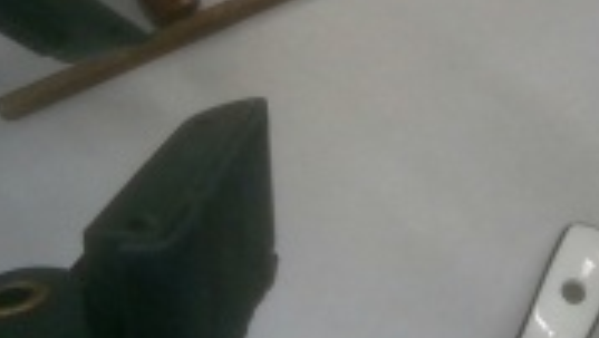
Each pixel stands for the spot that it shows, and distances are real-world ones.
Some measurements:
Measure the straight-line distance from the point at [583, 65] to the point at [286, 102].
I get 8.7 centimetres.
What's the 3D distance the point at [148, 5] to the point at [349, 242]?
I get 9.9 centimetres.
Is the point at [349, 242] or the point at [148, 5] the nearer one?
The point at [349, 242] sits closer.
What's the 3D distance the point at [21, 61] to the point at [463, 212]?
approx 14.9 centimetres
